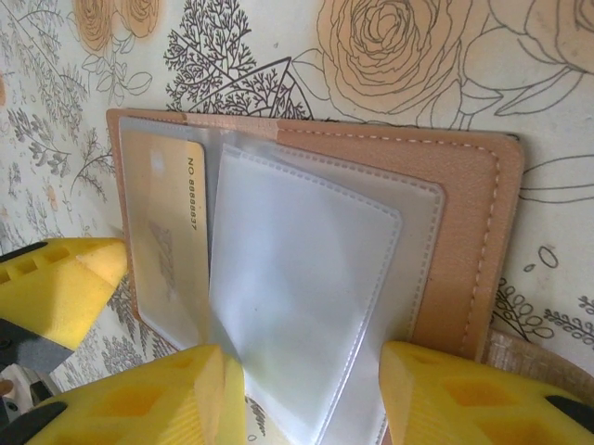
| depth at point (79, 161) (cm) | 20.4 |
| camera-nearest of point (147, 236) and point (557, 170) | point (557, 170) |
| lens-to-point (229, 146) distance (cm) | 11.3 |
| Distance (point (79, 161), point (147, 236)) (cm) | 8.5 |
| point (218, 100) distance from lens (cm) | 12.0 |
| depth reading for point (412, 286) (cm) | 8.4 |
| depth reading for point (445, 169) (cm) | 7.4 |
| real distance point (229, 146) to point (218, 100) (cm) | 2.0 |
